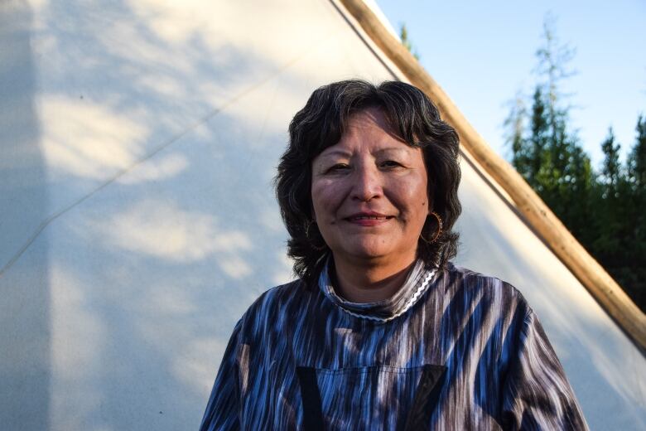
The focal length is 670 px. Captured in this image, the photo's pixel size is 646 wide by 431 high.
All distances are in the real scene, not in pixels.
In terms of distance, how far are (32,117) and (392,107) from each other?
187cm

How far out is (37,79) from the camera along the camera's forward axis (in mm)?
2957

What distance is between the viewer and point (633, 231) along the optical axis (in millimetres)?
7273

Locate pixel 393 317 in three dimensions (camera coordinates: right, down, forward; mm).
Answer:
(172, 247, 1628)

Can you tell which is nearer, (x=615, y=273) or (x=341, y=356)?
(x=341, y=356)

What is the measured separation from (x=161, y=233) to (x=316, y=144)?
1334mm

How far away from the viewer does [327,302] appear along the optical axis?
177 centimetres

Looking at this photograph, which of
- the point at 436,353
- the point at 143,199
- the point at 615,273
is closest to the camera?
the point at 436,353

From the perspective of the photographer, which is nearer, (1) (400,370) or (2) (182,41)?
(1) (400,370)

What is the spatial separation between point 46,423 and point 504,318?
6.00ft

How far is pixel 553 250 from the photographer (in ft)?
10.8

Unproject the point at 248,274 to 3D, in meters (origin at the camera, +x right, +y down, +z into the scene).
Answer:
(-0.33, 0.26, 2.96)

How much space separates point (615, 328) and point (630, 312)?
11cm

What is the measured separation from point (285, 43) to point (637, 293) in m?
5.51

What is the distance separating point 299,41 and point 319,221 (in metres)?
1.93

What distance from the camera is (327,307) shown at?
1.75m

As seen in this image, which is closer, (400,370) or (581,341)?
(400,370)

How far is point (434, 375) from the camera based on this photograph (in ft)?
4.98

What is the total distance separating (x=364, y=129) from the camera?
1700mm

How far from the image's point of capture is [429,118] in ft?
5.69

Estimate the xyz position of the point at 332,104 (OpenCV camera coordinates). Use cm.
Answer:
(2, -28, 172)

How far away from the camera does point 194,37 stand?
3.28 metres

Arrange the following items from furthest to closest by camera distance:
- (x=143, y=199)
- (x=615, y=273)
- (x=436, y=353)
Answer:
(x=615, y=273)
(x=143, y=199)
(x=436, y=353)
